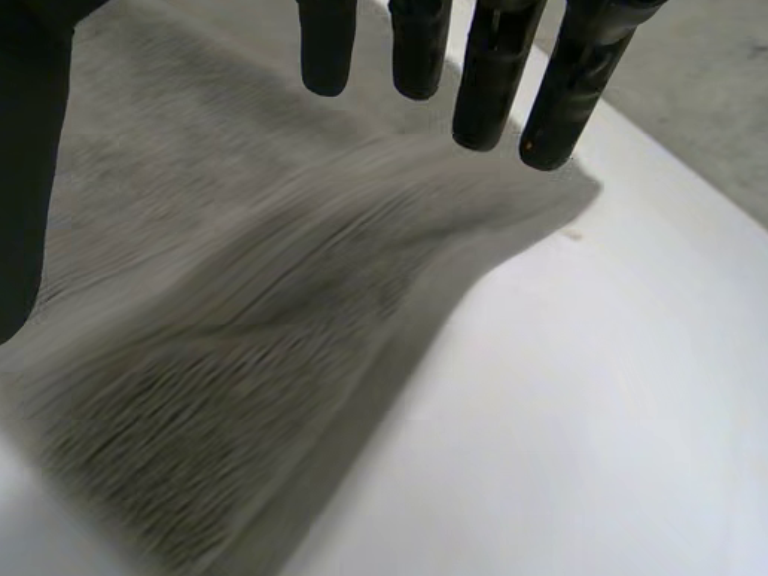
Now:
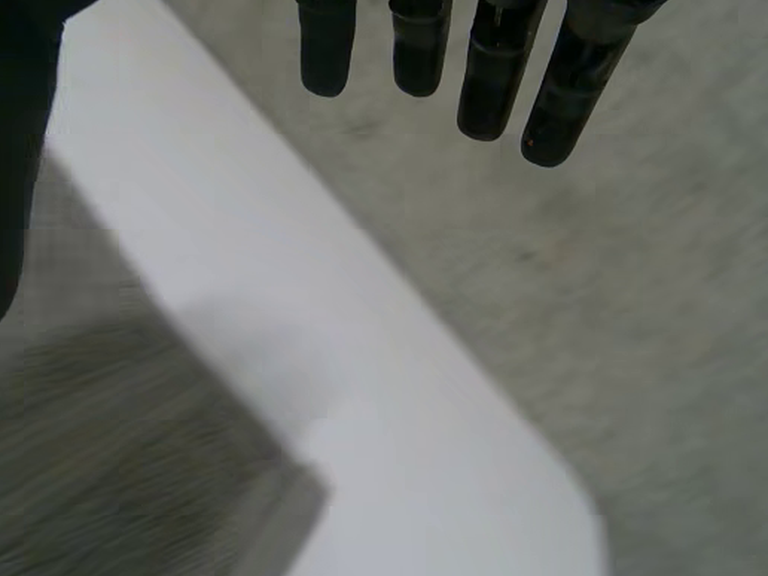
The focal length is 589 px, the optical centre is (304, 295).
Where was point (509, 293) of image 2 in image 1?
[738, 97]
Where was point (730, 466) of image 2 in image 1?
out of view
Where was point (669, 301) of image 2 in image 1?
out of view
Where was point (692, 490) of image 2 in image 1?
out of view
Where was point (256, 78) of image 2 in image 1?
out of view
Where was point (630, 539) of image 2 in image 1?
out of view
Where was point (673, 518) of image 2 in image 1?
out of view
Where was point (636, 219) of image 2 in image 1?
out of view
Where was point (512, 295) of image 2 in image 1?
[742, 98]
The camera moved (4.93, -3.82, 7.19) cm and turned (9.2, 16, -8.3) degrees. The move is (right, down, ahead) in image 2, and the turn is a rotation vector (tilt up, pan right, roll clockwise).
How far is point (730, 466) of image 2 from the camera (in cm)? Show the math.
Same point in image 1: out of view, so can't triangulate
Depth by eye ≈ 53.2 cm
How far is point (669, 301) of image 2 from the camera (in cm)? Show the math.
Same point in image 1: out of view, so can't triangulate
Depth by eye ≈ 52.1 cm
